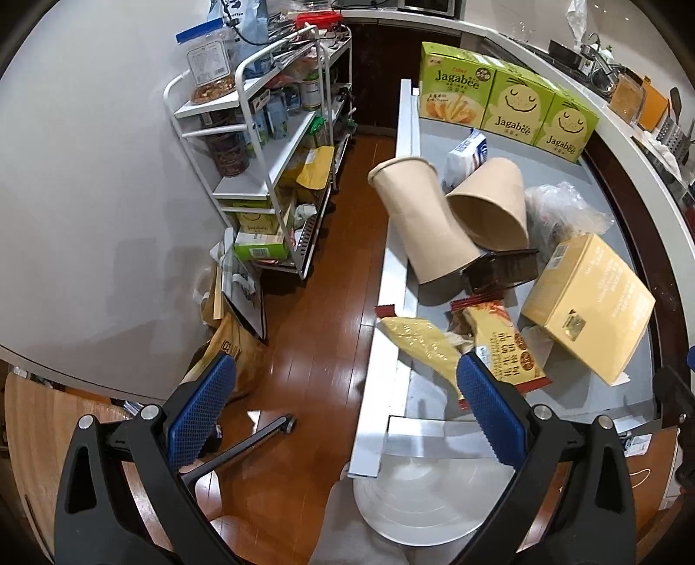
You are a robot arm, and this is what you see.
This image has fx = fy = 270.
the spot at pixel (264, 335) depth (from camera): 86.3 cm.
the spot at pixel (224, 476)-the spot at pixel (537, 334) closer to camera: The spot at pixel (537, 334).
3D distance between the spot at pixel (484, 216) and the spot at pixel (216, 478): 107.7 cm.
